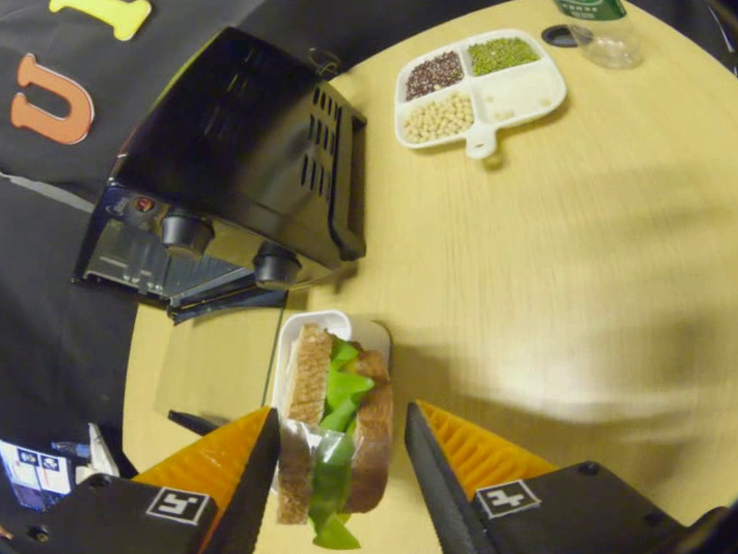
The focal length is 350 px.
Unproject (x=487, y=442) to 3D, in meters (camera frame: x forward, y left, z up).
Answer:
(0.103, -0.044, -0.067)

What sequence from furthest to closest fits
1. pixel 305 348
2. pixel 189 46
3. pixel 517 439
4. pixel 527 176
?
1. pixel 189 46
2. pixel 527 176
3. pixel 517 439
4. pixel 305 348

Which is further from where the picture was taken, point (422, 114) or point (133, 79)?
point (133, 79)

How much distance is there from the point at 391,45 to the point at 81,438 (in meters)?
1.638

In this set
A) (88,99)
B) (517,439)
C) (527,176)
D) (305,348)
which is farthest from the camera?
(88,99)

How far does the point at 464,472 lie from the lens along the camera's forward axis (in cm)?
8.6

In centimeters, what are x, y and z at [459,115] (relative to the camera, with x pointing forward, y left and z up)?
(26.3, -8.3, 16.1)

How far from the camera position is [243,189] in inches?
8.06

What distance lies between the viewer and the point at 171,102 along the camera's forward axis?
0.545 feet

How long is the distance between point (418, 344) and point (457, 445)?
13.5cm

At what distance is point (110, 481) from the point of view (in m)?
0.056

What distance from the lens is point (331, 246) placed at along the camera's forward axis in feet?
0.885

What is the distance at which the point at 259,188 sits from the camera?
217 mm

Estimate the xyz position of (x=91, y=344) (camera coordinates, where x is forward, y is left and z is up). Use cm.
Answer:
(87.6, 96.9, -27.6)

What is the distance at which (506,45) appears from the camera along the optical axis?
0.799 ft

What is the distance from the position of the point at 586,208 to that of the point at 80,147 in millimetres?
1104

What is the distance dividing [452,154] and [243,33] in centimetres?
24.1

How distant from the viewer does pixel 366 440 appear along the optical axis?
11.1 centimetres

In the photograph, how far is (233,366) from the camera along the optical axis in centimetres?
35.5

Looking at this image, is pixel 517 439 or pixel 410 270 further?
pixel 410 270

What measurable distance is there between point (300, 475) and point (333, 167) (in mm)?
272

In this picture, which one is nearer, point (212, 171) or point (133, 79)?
point (212, 171)

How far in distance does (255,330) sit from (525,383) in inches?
10.80
